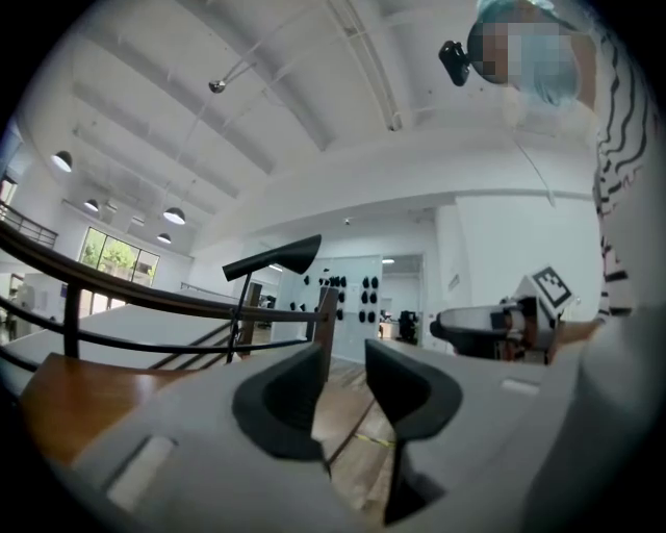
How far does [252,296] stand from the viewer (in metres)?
2.284

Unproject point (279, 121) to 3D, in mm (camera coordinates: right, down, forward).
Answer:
(-1039, -2472, 2086)

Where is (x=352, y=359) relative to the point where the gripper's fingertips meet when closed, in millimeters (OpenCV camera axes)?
(285, 2107, 3072)

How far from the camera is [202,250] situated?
14.398ft

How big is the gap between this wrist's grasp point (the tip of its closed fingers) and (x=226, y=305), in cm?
85.6

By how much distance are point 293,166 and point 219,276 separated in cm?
327.3

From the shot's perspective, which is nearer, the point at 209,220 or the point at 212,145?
the point at 212,145

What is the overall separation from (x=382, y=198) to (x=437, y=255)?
2230mm

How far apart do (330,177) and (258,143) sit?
192.5 cm

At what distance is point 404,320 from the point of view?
5.612 meters

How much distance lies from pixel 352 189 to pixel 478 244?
1.482 metres

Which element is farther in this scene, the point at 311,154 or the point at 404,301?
the point at 404,301

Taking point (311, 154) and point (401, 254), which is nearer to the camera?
point (311, 154)

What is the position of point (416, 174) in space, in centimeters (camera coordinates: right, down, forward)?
(85.7, -98.2, 150.2)

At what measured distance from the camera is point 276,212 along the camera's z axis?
99.24 inches

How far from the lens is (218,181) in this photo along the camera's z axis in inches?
132.18

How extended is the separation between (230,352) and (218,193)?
518.3 cm

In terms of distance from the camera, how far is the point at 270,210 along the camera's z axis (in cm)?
265.9

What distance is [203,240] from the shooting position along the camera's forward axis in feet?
14.442

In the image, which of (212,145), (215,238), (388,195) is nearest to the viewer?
(388,195)

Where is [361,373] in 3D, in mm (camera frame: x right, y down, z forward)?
(414, 2034, 2539)

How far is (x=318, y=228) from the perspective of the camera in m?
4.170

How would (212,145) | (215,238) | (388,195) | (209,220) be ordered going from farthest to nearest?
(209,220) > (215,238) > (212,145) > (388,195)

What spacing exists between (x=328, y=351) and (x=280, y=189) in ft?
9.316

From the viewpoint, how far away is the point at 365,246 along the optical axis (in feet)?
12.514

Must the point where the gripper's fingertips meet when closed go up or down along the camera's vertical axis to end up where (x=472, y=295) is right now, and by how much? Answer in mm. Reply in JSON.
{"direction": "down", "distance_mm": 196}

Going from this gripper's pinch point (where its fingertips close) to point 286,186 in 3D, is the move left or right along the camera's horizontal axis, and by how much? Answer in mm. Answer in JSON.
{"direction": "left", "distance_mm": 990}
